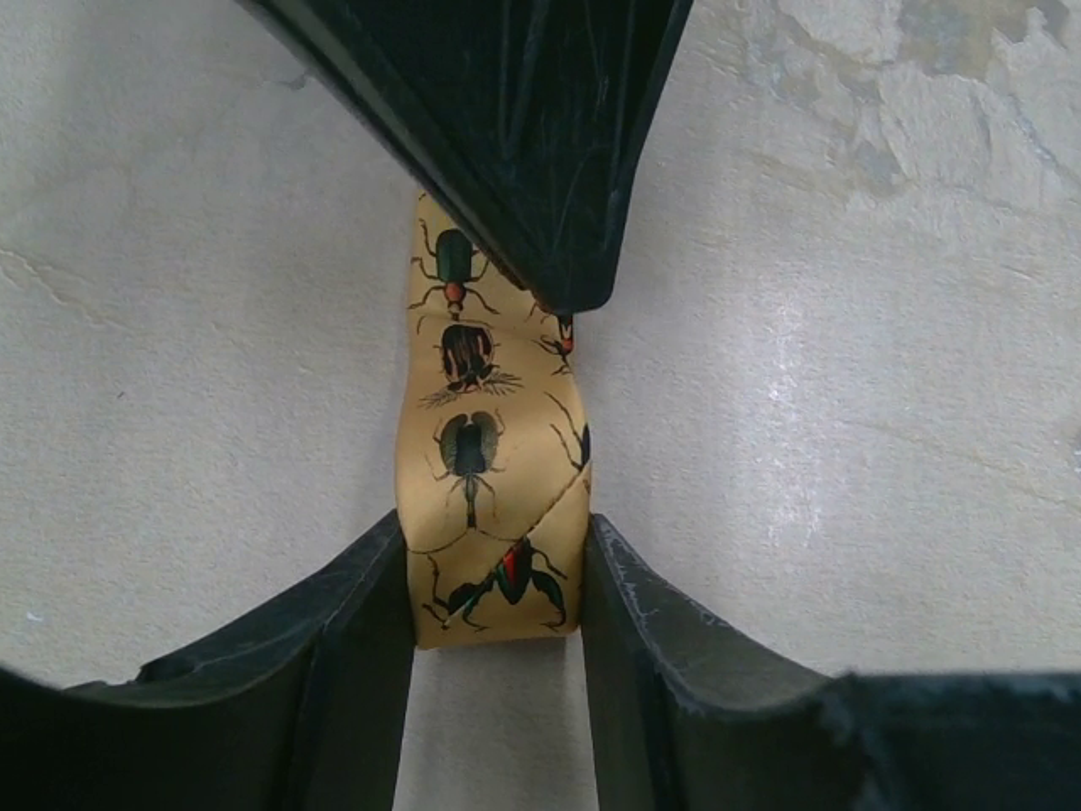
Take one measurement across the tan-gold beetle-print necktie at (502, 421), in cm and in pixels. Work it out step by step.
Physical size ≈ 3.3 cm
Endpoints: (401, 421), (585, 421)
Size in the image = 585 − 401 = 184 px
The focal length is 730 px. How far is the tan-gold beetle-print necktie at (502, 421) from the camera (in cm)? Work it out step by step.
Depth = focal length × physical size / size in the image = 730 × 3.3 / 184 = 13.1 cm
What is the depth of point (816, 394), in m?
0.176
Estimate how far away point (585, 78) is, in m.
0.110
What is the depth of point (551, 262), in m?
0.124
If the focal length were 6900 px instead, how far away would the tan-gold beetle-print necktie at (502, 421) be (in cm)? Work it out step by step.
Depth = focal length × physical size / size in the image = 6900 × 3.3 / 184 = 123.8 cm
